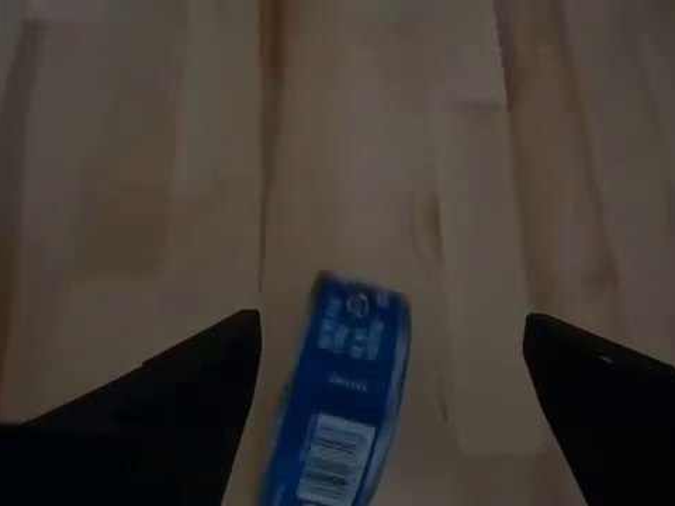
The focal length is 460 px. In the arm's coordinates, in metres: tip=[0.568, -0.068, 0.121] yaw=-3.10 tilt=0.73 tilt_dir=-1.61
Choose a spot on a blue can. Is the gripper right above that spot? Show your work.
Blue can: at (338, 408)
Spot straight below the gripper: (366, 385)
Error right in the image ≈ -0.014 m
Error up in the image ≈ -0.014 m
Image right, in the arm's axes = (cos(yaw), sin(yaw)) = (cos(-3.10), sin(-3.10)) = (-0.999, -0.042)
Image up, in the arm's axes = (-sin(yaw), cos(yaw)) = (0.042, -0.999)
Move = error right × image right + error up × image up = -0.014 × (-0.999, -0.042) + (-0.014) × (0.042, -0.999) = (0.013, 0.015) m
New position = tip + move = (0.568, -0.068) + (0.013, 0.015) = (0.581, -0.053) m
Distance to move = √(0.013² + 0.015²) = 0.01985 m
Lined up (within 0.02 m)? 0.01985 < 0.02, so yes
